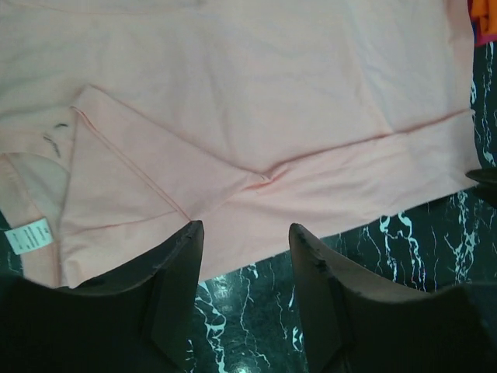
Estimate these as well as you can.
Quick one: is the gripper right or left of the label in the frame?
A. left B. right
B
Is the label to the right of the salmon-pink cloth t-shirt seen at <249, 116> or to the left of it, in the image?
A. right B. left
B
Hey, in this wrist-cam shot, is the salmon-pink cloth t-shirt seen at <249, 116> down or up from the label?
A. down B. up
B
